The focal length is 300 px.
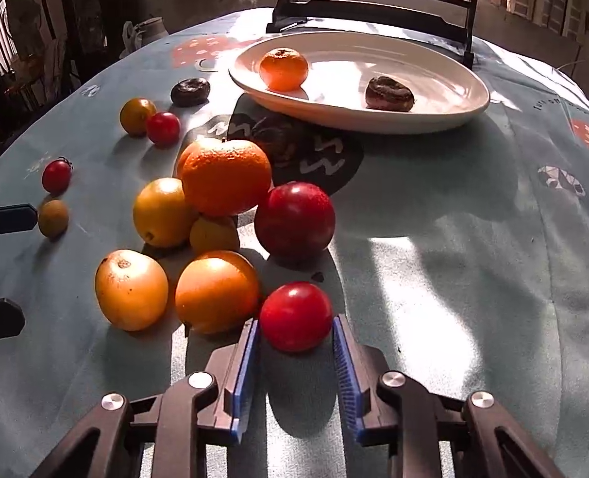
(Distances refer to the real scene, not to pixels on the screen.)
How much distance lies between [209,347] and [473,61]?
0.543 m

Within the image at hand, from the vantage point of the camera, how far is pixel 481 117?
0.792 ft

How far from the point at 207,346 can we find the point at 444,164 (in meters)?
0.194

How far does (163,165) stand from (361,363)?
205 mm

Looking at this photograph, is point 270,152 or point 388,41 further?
point 388,41

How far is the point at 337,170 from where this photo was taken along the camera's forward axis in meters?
0.196

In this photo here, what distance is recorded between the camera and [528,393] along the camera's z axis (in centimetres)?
9.3

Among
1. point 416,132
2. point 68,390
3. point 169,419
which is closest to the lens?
point 169,419

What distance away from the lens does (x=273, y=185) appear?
0.193 m

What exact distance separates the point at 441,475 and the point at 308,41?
1.362 ft

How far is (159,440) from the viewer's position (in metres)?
0.052

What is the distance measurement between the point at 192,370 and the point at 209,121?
0.214m

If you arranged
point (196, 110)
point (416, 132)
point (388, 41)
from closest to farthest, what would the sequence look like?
point (416, 132) < point (196, 110) < point (388, 41)

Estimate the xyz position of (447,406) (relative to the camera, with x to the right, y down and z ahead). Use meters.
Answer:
(0.045, 0.049, 0.070)

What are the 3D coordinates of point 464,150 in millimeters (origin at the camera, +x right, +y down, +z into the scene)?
(137, -73, 205)

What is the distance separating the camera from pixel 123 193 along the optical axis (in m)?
0.200

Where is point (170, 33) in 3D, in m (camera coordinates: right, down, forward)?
(-0.644, -1.075, 1.186)

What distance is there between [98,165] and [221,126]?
0.122 m

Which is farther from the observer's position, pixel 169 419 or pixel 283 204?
pixel 283 204

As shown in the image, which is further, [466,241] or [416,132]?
[416,132]

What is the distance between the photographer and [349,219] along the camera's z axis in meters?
0.169

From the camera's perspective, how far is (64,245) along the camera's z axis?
0.171 m

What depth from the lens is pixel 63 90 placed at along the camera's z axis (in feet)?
4.222
